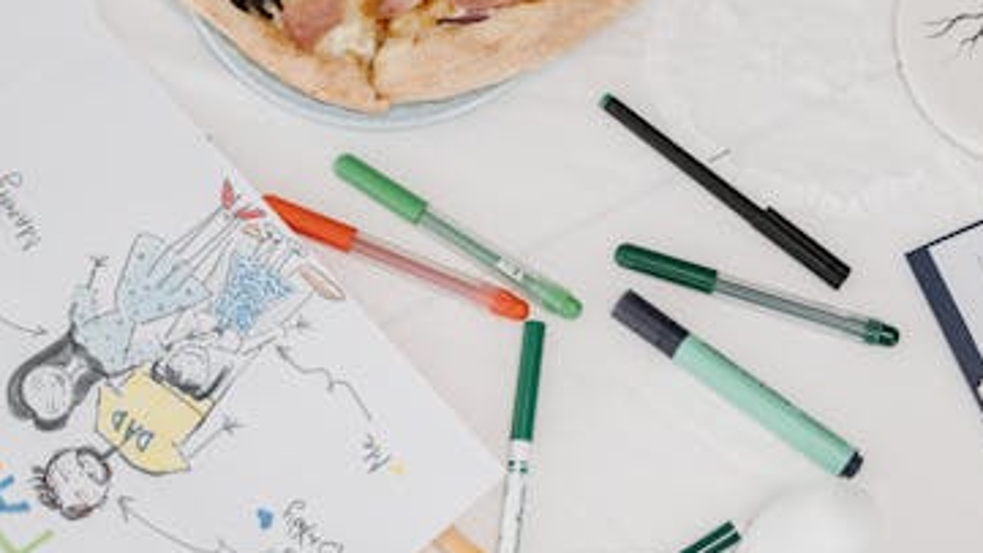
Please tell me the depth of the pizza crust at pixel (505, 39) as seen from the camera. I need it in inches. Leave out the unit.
35.6
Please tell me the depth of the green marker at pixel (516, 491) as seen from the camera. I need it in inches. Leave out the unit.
36.6
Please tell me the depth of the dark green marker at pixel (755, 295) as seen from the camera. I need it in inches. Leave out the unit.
37.3
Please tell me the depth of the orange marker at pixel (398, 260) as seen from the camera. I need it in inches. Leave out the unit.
37.0
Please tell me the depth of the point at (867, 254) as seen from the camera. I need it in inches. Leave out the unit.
37.7
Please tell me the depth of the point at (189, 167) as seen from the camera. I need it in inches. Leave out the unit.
36.8
